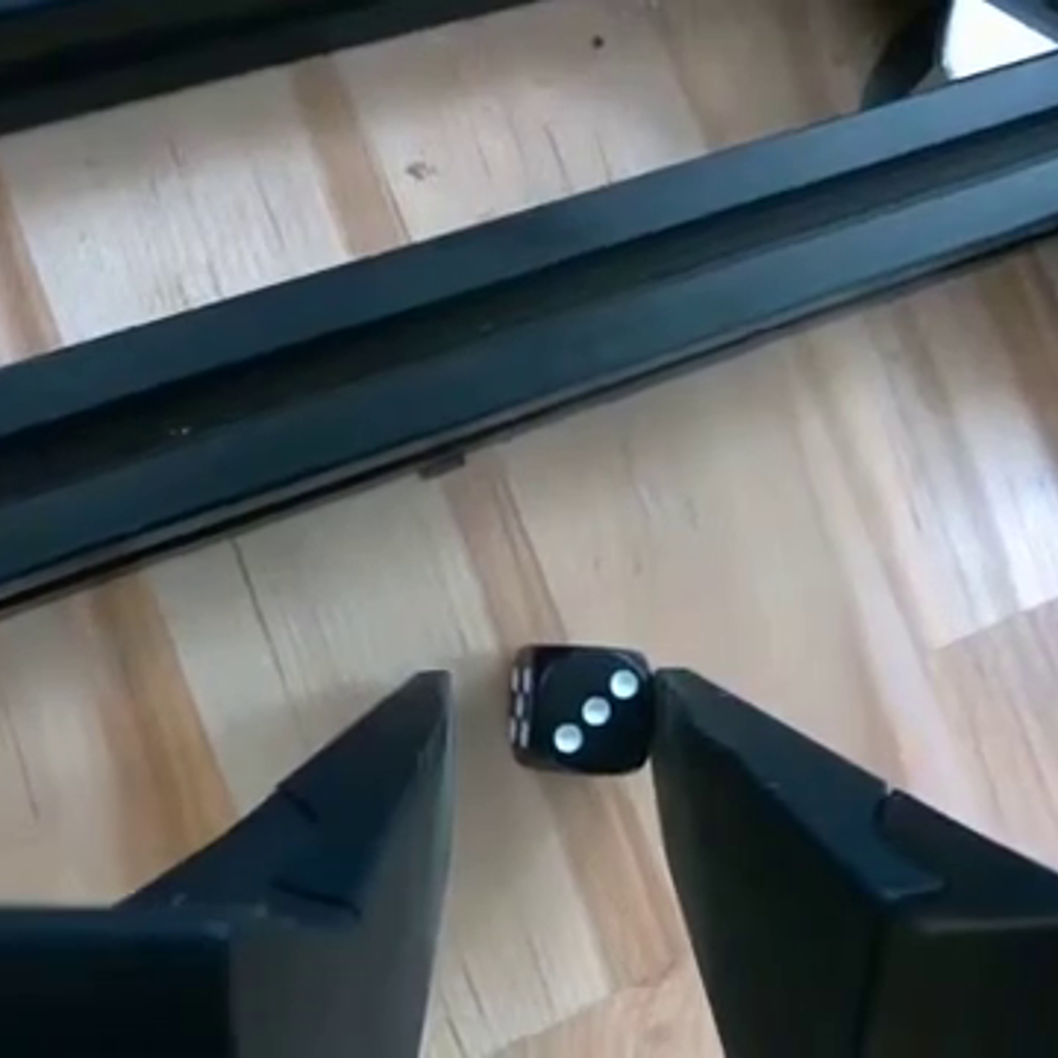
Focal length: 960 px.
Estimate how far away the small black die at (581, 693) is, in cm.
10.9
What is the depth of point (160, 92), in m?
0.12
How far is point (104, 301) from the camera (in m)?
0.11
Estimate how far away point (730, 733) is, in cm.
8.6
